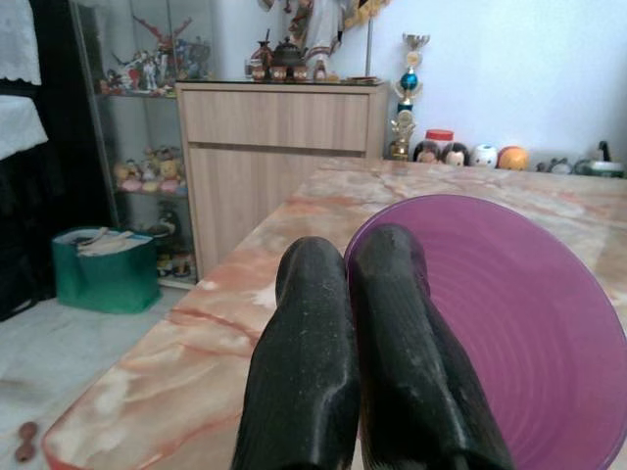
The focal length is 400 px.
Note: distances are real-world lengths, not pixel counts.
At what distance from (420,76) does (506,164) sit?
17.86 inches

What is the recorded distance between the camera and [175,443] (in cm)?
23.8

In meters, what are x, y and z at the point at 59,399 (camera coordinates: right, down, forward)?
(-0.733, 0.473, 1.112)

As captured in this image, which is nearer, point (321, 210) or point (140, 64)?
point (321, 210)

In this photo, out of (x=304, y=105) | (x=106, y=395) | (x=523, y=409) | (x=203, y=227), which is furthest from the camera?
(x=203, y=227)

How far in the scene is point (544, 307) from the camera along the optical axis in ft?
0.390

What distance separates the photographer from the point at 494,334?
0.126 metres

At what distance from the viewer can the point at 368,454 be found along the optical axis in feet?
0.224

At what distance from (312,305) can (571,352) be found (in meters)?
0.087

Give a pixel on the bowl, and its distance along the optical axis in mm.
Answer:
(509, 342), 123 mm

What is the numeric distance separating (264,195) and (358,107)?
37.5 centimetres

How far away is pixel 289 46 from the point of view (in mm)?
1111

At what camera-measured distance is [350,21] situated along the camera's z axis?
1.450 metres

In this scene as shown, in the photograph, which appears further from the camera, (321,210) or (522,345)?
(321,210)

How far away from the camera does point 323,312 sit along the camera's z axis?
6.7cm

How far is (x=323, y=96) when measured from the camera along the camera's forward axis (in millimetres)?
1038

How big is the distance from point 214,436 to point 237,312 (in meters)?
0.131

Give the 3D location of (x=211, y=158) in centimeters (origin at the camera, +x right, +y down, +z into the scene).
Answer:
(-31.5, -22.4, 117.6)
